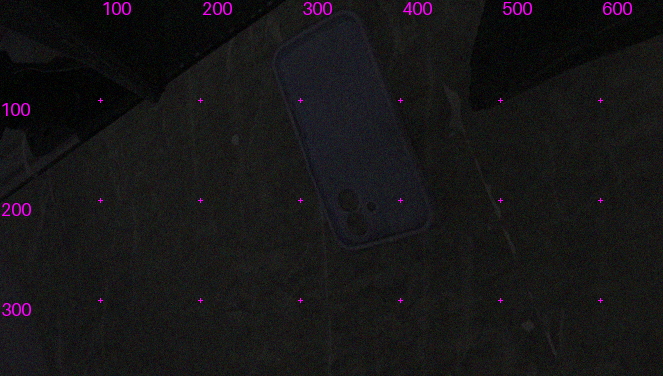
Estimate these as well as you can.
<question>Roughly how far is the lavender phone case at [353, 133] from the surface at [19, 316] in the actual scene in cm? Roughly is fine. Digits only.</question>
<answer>56</answer>
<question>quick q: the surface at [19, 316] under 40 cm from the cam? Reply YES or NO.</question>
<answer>NO.</answer>
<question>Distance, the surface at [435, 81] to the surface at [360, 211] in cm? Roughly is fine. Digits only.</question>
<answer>10</answer>
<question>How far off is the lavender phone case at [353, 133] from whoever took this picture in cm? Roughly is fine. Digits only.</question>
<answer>35</answer>
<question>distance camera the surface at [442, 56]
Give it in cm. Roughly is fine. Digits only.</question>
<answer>31</answer>
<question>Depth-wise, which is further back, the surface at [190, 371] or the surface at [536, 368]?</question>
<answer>surface at [190, 371]</answer>
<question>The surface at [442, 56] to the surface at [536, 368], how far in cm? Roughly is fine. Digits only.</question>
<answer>19</answer>
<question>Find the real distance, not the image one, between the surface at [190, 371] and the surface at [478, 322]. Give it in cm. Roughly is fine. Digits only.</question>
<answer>29</answer>
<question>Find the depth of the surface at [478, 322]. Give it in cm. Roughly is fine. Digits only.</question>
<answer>33</answer>
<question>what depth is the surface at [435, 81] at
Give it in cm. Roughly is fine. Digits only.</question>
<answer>32</answer>
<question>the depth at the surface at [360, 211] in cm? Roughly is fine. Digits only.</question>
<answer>36</answer>
